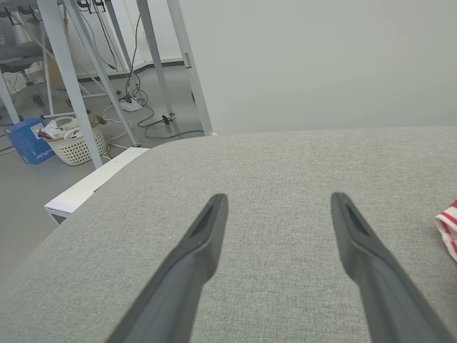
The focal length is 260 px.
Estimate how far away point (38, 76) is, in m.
2.106
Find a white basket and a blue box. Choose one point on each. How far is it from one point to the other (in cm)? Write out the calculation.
White basket: pixel (70, 149), depth ≈ 124.0 cm
Blue box: pixel (32, 147), depth ≈ 133.7 cm
Difference across the image ≈ 29.1 cm
Depth difference = 133.7 − 124.0 = 9.7 cm
Straight-line distance = √(difference across the image² + depth difference²) = √(29.1² + 9.7²) = 30.7 cm
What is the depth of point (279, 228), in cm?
25.2
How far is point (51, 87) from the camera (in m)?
2.088
